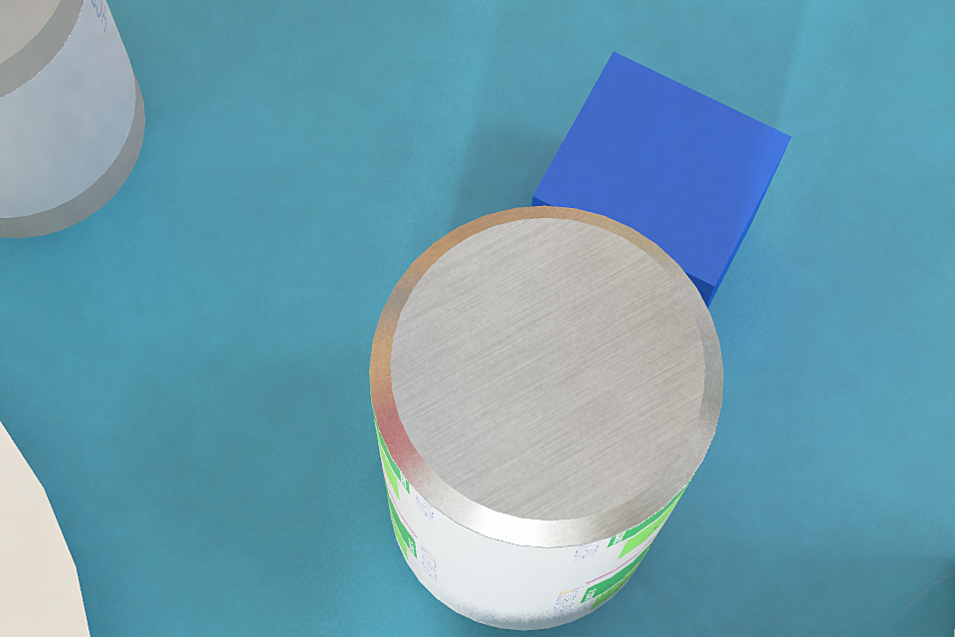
**Question:** how far apart the block near (666, 167) and the can near (539, 410)
**Answer:** Roughly 105 millimeters

**Question:** how far apart the point at (8, 576) and the point at (592, 371)
**Answer:** Roughly 170 millimeters

**Question:** how far apart the point at (495, 18) and the point at (374, 318)
**Answer:** Roughly 92 millimeters

**Question:** how far apart the point at (940, 7) and the point at (174, 204)
**Answer:** Roughly 216 millimeters

**Question:** I need to know: is the can near (539, 410) nearer the camera than the block near (666, 167) is? (Y/N)
**Answer:** Y

**Question:** Estimate the camera's range to the point at (8, 576).
**Answer:** Roughly 414 millimeters

**Question:** Quick sanity check: the point at (374, 318) more than 1000 millimeters out from the camera? (Y/N)
**Answer:** N

**Question:** Distance of the point at (940, 7) from camera < 1000 millimeters? (Y/N)
**Answer:** Y

